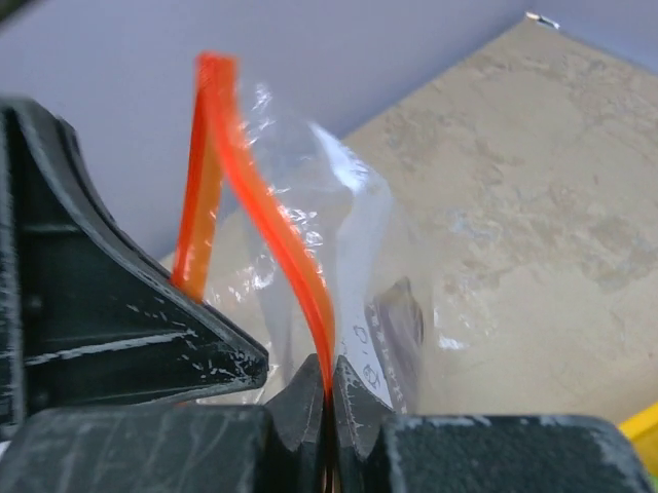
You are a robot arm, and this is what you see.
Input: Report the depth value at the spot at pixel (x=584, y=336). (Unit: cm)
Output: 42.4 cm
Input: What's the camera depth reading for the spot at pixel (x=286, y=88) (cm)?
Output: 57.0 cm
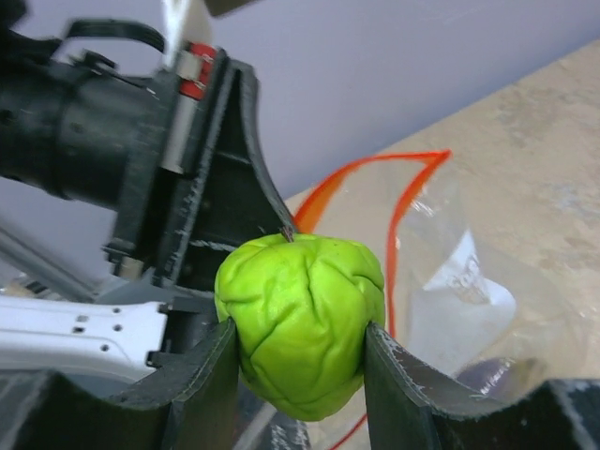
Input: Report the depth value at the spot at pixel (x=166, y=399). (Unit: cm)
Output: 6.9 cm
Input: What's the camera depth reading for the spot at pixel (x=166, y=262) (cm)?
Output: 16.8 cm
